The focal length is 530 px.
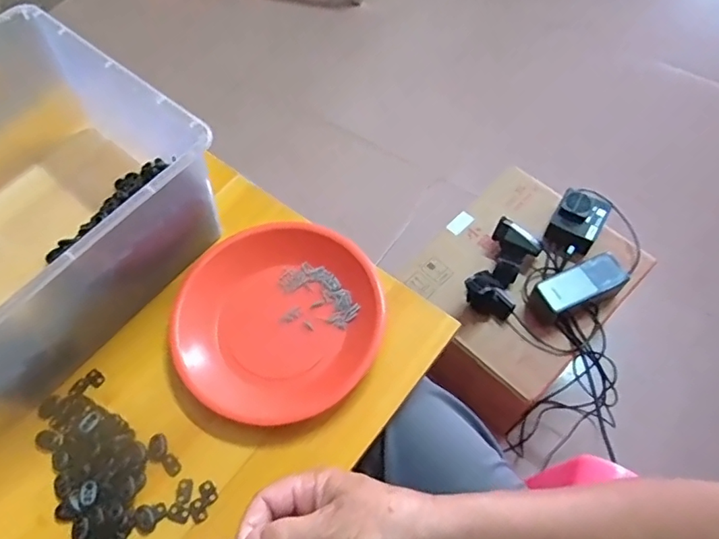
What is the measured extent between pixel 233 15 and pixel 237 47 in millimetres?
93

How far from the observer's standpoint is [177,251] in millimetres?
527

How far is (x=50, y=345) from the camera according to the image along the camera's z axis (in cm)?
46.5

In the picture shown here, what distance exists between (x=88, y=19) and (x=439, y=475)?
6.014 feet

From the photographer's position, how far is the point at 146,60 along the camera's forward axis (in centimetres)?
175.2

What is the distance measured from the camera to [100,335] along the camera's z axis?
49.6 cm

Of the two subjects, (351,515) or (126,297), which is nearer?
(351,515)

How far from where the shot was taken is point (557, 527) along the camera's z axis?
1.137ft

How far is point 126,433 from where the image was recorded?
1.525 ft

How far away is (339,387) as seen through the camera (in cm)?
47.1

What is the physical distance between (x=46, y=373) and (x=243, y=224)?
0.233 meters

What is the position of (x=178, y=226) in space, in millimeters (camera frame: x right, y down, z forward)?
(-173, -41, 507)

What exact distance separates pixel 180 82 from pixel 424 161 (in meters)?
0.982

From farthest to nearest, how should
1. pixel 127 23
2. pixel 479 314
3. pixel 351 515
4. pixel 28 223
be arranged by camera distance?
1. pixel 127 23
2. pixel 479 314
3. pixel 28 223
4. pixel 351 515

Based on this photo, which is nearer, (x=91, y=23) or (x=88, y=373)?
(x=88, y=373)

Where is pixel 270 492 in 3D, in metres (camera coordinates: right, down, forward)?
(-0.061, 0.153, 0.363)

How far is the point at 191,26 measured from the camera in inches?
66.08

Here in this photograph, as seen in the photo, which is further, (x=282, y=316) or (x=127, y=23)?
(x=127, y=23)

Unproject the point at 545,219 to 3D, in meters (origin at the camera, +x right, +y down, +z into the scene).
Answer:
(0.309, -0.083, 0.878)

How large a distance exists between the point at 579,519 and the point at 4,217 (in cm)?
61.1

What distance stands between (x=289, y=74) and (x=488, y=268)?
111.8 cm

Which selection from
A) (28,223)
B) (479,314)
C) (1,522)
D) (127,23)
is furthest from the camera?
(127,23)

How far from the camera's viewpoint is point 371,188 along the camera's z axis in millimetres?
1401
